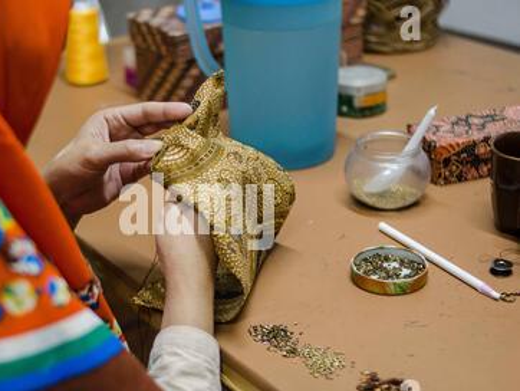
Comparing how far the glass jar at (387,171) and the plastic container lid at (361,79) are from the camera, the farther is the plastic container lid.
